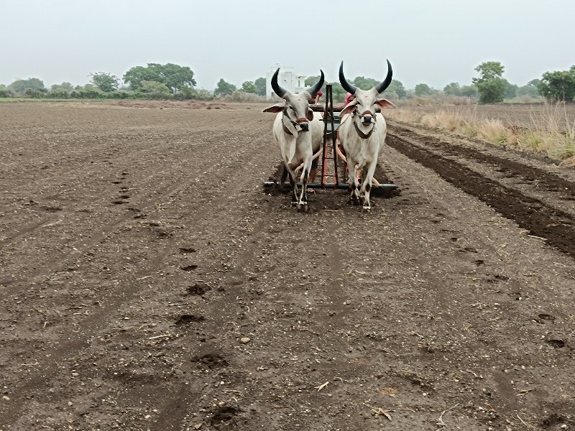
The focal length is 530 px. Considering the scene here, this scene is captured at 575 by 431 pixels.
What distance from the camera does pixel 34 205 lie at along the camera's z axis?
339 inches

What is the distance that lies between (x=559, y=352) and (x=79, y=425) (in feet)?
12.1

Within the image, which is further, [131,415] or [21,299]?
[21,299]

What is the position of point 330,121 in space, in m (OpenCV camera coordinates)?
(0.80, -1.75, 9.83)

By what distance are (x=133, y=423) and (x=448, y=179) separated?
33.6ft

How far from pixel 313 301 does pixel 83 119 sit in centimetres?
2997

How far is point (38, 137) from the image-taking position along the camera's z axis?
19172 mm

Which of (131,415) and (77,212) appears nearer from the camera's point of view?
(131,415)

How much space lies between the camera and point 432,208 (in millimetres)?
9273

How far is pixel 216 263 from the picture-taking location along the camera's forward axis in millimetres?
6285

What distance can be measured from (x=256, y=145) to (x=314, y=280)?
13799 millimetres

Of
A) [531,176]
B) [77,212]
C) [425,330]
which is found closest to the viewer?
[425,330]

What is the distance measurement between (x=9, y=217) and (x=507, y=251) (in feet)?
23.0

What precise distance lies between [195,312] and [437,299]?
7.83 ft

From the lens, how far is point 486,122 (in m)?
22.5

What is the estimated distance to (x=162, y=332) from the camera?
458 centimetres

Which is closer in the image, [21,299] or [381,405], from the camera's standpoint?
[381,405]

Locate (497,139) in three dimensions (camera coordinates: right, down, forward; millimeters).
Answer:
(7665, -2774, 19453)

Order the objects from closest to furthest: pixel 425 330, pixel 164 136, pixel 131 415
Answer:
pixel 131 415, pixel 425 330, pixel 164 136

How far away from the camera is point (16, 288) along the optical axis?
536 cm

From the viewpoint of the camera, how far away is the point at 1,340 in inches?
172

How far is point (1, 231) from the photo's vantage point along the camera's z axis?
23.5 ft

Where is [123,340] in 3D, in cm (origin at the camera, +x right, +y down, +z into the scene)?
(-136, 104, 441)
